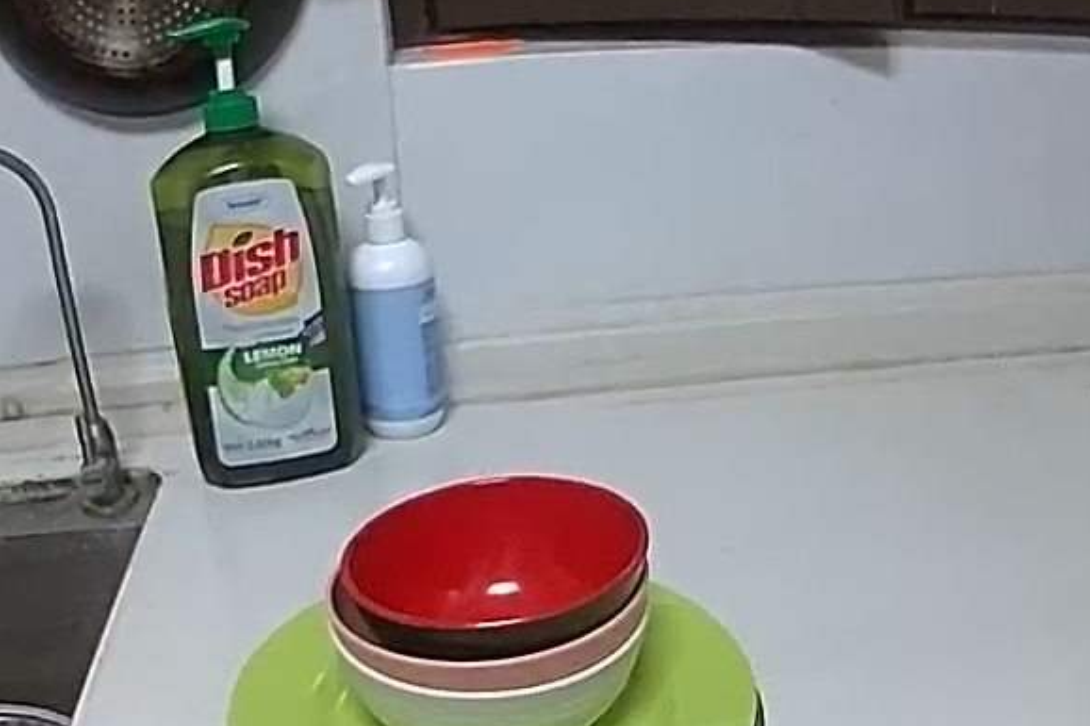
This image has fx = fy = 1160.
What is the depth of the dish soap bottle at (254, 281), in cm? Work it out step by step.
Physical size ~ 27.5 cm
Edge pixels: (220, 20), (280, 480)
Size in the image = sqrt((280 - 220)**2 + (480 - 20)**2) = 464 px
Distance = focal length * physical size / size in the image = 1160 * 27.5 / 464 = 68.8 cm
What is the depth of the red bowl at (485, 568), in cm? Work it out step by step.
Physical size ~ 11.6 cm
Edge pixels: (334, 585), (647, 550)
Size in the image = sqrt((647 - 334)**2 + (585 - 550)**2) = 315 px
Distance = focal length * physical size / size in the image = 1160 * 11.6 / 315 = 42.7 cm
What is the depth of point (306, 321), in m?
0.663
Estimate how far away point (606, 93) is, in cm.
72.5
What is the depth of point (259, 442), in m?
0.686
